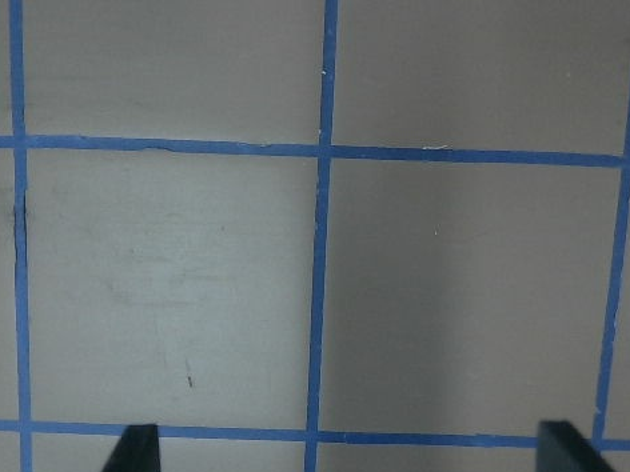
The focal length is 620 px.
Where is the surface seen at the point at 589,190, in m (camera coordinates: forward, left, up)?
(0.498, -0.219, 0.037)

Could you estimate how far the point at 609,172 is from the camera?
1.626 ft

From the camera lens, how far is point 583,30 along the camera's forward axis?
1.563 ft

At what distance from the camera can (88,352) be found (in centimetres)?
50.9

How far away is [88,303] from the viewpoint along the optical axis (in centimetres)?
50.2

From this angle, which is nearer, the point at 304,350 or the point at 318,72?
the point at 318,72

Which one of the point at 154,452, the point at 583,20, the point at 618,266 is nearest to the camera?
the point at 154,452

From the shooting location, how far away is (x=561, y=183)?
0.496 metres

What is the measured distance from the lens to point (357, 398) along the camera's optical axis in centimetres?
52.2

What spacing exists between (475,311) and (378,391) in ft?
0.343

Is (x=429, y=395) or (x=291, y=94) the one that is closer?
(x=291, y=94)

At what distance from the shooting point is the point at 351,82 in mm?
478

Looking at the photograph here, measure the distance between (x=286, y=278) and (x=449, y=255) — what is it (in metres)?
0.133

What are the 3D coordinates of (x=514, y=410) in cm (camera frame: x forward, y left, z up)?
(52.8, -16.7, -14.6)

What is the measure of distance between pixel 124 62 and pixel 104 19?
0.035 metres

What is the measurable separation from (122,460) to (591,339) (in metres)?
0.476

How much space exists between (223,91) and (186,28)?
0.181 feet

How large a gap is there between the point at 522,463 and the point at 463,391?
0.083 meters

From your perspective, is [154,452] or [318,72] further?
[318,72]

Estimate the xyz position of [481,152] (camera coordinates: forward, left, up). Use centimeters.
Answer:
(49.0, -13.1, 6.6)

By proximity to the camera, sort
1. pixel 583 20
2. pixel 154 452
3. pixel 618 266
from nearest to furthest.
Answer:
pixel 154 452
pixel 583 20
pixel 618 266

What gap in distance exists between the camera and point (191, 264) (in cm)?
49.9

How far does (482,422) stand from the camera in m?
0.529
